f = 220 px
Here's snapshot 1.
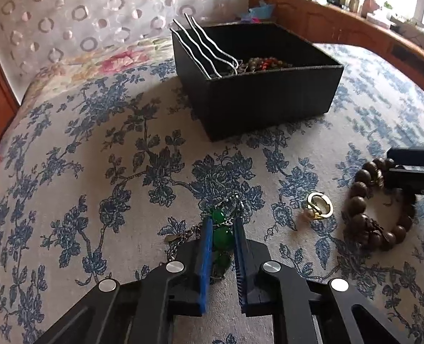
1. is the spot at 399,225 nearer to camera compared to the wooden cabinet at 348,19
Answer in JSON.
{"answer": true}
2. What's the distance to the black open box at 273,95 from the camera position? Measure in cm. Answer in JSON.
{"answer_cm": 15.5}
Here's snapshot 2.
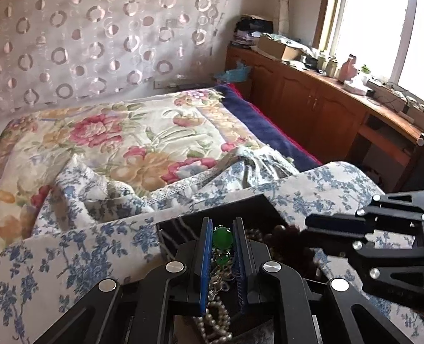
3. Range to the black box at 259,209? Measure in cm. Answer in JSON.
{"answer_cm": 24.8}
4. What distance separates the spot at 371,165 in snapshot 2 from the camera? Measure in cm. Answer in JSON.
{"answer_cm": 138.1}
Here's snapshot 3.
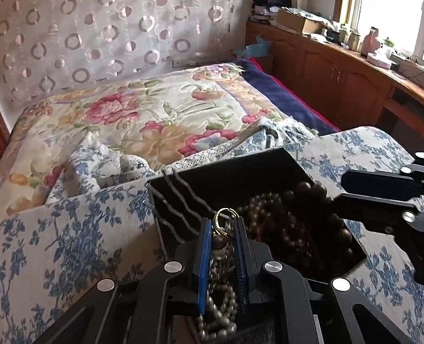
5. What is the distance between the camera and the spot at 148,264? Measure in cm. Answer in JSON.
{"answer_cm": 17.6}
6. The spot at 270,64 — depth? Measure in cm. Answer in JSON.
{"answer_cm": 168.2}
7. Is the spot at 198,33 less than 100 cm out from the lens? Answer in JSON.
{"answer": false}
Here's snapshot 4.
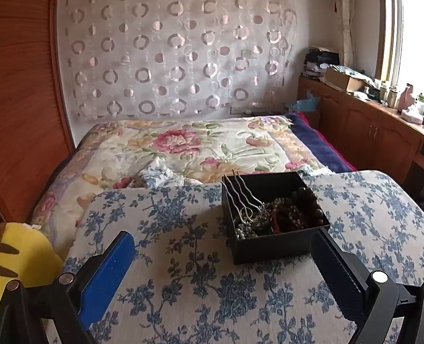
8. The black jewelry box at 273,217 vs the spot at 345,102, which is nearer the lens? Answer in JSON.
{"answer": "black jewelry box at 273,217"}
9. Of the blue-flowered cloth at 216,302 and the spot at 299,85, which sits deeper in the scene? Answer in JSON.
{"answer": "spot at 299,85"}
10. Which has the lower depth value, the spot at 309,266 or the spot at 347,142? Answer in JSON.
{"answer": "spot at 309,266"}
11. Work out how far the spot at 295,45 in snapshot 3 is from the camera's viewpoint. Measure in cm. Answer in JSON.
{"answer_cm": 139.8}
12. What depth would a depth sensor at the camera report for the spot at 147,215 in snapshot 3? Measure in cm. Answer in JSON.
{"answer_cm": 21.2}
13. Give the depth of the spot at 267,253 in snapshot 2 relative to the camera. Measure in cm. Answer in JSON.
{"answer_cm": 8.8}
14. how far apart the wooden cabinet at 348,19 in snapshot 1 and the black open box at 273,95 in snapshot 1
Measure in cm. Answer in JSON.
{"answer_cm": 147.2}
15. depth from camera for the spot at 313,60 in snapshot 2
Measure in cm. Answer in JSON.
{"answer_cm": 152.2}
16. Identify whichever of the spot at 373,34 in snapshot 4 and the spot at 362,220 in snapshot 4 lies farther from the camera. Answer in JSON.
{"answer": "spot at 373,34 in snapshot 4"}
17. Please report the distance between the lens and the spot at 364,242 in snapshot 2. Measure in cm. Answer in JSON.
{"answer_cm": 12.6}
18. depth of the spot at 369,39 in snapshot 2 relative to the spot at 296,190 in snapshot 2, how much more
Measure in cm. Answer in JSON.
{"answer_cm": 85.7}
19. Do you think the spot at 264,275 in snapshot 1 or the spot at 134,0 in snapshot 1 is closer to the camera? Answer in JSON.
{"answer": "spot at 264,275 in snapshot 1"}
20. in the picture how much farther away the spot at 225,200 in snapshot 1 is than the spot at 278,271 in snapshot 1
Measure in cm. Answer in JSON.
{"answer_cm": 7.1}
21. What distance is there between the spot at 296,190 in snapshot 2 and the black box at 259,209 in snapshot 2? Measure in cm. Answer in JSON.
{"answer_cm": 12.6}
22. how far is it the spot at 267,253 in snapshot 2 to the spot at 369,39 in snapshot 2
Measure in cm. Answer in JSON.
{"answer_cm": 201.3}
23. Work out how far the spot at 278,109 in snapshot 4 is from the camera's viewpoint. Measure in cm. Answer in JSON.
{"answer_cm": 221.2}
